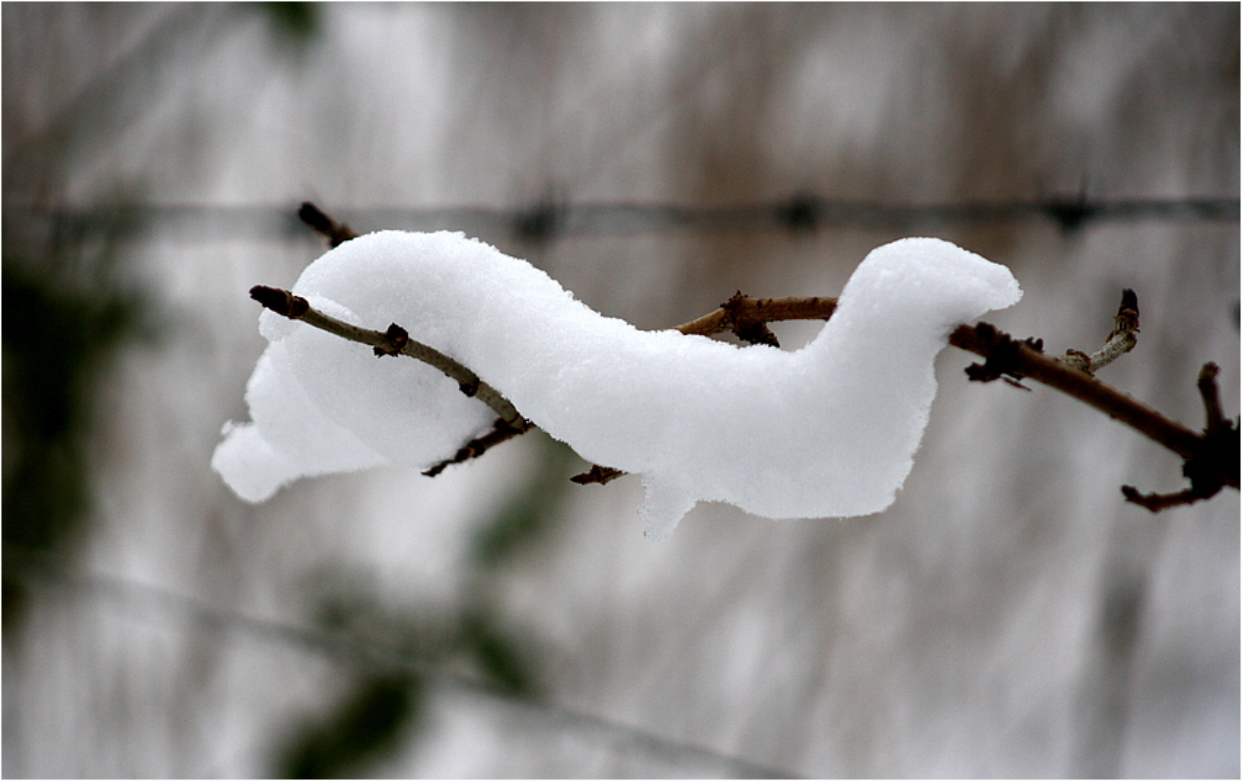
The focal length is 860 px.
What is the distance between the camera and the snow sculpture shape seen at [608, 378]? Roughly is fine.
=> approx. 7 inches
